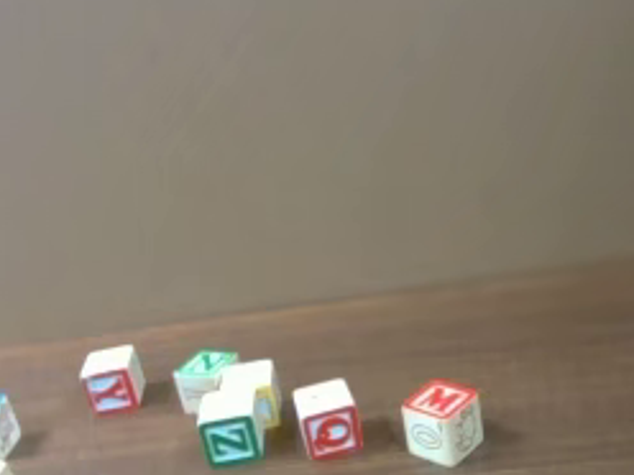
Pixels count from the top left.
### Quick one: depth of the spot at pixel (x=295, y=440) (centimeters)? Reply in plain English.
47cm, roughly.

### Tell me the distance from the viewpoint to the spot at pixel (x=90, y=317). Report lengths in centimeters. Reply in plain English.
Approximately 67cm.

### How big is the depth gap between the spot at pixel (x=535, y=233) and the spot at pixel (x=550, y=471) (centimeters)? Reply in plain English.
Roughly 22cm farther from the camera.

### Can you tell if the spot at pixel (x=146, y=425) is more than 100cm away from the camera?
No.

